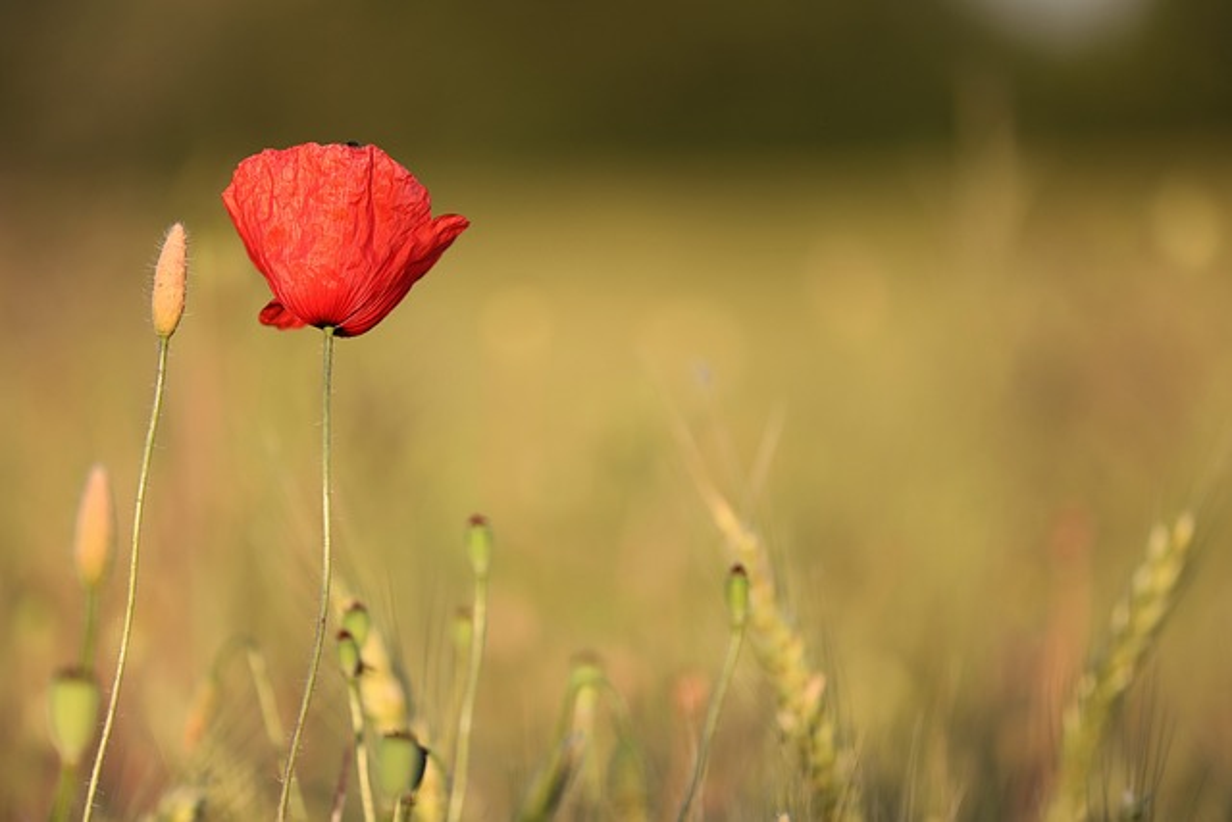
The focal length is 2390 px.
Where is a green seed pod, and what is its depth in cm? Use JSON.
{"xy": [74, 713], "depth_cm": 47.9}
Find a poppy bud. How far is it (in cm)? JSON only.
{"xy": [95, 530], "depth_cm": 50.5}
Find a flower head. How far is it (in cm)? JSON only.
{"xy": [335, 233], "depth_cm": 51.7}
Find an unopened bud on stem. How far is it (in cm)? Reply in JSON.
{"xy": [170, 282], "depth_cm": 51.3}
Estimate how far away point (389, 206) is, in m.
0.520
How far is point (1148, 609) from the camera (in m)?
0.625
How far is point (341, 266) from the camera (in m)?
0.519
